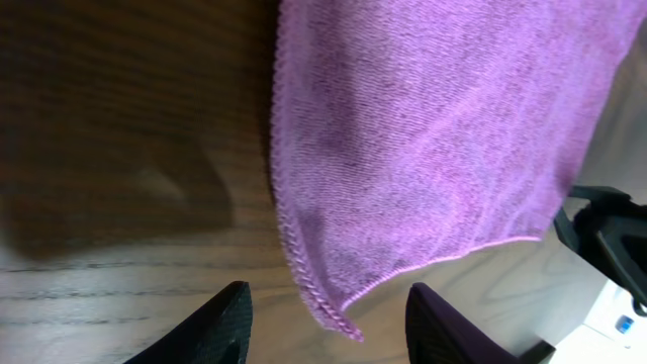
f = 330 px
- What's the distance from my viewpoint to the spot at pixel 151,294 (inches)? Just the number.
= 4.1
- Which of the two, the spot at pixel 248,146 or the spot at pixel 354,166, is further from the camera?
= spot at pixel 354,166
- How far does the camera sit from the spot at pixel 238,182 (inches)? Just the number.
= 4.2
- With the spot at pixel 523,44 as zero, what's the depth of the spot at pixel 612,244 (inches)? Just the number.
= 2.5
